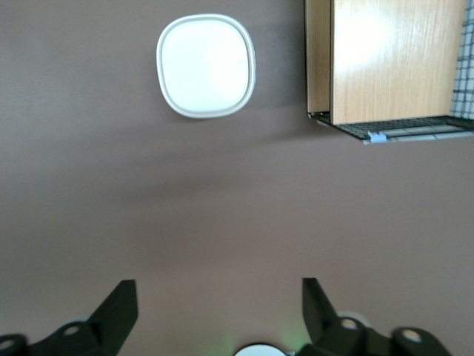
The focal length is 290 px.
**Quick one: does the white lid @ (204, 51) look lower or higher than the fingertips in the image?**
In the image, the white lid @ (204, 51) appears higher than the fingertips.

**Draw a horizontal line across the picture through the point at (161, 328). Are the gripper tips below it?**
No.

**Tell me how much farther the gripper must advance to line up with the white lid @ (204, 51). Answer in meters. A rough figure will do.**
Roughly 0.25 meters ahead of the tips.

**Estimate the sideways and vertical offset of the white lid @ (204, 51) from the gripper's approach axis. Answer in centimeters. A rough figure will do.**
Move 4 centimeters to the left and 19 centimeters up.

